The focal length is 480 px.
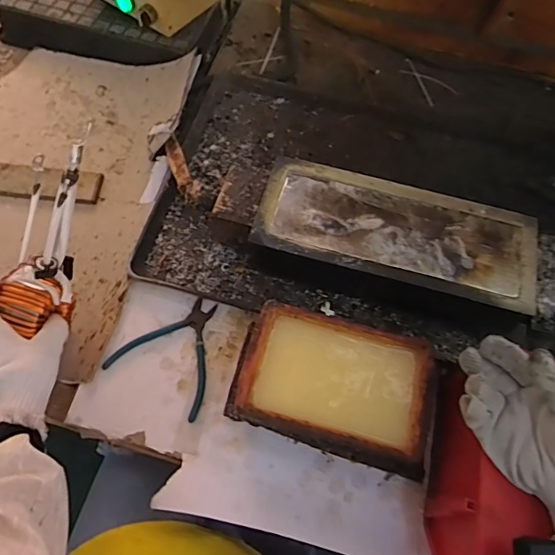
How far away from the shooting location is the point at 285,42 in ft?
2.888

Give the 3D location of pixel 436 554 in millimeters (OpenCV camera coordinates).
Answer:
(158, 274, 475)

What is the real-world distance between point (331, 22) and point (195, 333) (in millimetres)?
657

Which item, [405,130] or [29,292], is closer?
[29,292]

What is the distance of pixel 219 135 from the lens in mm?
763

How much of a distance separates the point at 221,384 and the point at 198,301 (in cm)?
11.3

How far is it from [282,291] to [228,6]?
0.609 m

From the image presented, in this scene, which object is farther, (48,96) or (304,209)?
(48,96)

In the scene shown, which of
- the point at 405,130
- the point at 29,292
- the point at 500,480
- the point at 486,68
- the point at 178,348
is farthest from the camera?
the point at 486,68

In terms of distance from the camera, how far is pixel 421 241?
592 mm

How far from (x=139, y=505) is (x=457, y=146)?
2.284 ft

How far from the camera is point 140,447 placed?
54.4cm

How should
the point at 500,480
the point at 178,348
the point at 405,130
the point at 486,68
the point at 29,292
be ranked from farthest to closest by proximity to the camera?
the point at 486,68
the point at 405,130
the point at 178,348
the point at 29,292
the point at 500,480

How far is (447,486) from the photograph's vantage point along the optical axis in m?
0.498

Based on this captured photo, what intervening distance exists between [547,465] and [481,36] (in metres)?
0.779

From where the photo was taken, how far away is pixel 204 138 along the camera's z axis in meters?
0.757

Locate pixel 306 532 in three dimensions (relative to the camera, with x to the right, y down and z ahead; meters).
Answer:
(0.031, 0.269, 0.507)

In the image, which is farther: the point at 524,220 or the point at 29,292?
the point at 524,220

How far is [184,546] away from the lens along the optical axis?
0.548 m

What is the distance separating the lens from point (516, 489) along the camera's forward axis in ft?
1.424

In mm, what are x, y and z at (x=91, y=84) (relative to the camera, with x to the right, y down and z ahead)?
(-317, -329, 818)

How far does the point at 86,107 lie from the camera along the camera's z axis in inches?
31.39

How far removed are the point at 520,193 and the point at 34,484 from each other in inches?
29.45
